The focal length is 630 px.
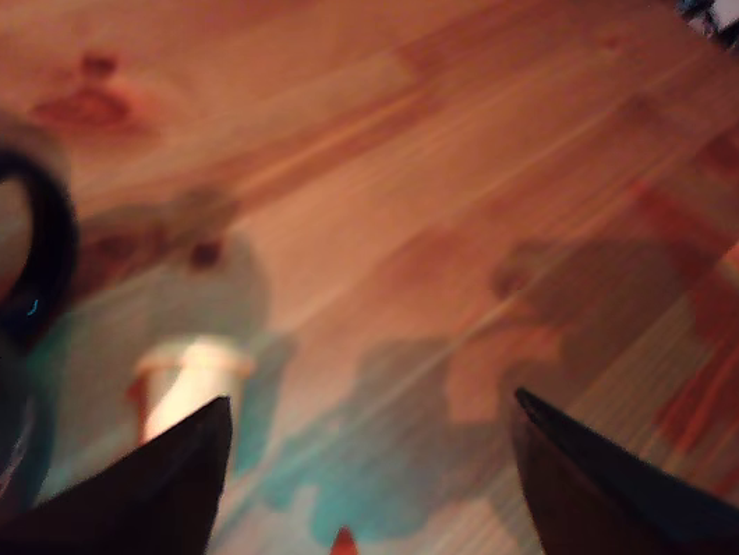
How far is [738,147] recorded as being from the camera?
0.353 meters

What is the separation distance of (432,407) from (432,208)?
0.302 ft

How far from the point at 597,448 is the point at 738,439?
19.4cm

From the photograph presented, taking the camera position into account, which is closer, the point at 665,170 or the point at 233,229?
the point at 233,229

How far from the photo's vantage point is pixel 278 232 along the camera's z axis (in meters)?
0.258

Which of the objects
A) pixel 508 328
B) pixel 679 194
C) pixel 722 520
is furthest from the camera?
pixel 679 194

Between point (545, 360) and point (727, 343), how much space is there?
87mm

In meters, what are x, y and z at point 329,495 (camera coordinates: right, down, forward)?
(-0.013, 0.073, 0.212)

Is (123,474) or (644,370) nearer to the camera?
(123,474)

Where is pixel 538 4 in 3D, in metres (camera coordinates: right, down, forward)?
(0.100, -0.161, 0.379)

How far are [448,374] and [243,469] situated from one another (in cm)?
8.4

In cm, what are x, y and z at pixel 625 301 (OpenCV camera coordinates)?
(11.1, 1.1, 28.2)

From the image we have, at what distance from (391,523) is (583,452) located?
0.409ft

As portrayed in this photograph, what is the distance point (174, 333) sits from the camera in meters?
0.226

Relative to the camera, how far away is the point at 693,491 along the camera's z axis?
9.1 centimetres

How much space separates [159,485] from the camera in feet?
0.313

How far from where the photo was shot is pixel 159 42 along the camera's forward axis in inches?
11.55

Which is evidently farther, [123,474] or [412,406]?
[412,406]

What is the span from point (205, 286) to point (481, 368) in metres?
0.111

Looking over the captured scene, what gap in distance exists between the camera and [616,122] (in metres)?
0.341

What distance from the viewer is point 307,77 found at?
12.02 inches

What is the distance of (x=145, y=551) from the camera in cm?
9.2

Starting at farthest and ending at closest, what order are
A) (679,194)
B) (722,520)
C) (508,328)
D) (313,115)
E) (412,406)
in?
1. (679,194)
2. (313,115)
3. (508,328)
4. (412,406)
5. (722,520)
